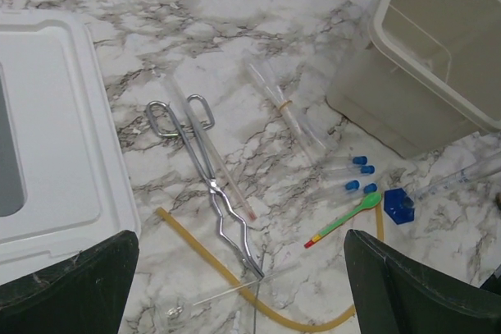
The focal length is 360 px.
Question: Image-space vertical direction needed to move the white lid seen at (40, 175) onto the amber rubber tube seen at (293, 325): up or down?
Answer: down

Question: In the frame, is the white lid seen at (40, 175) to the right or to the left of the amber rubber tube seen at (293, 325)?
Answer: left

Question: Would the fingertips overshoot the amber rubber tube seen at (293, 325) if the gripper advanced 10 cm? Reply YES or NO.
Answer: YES

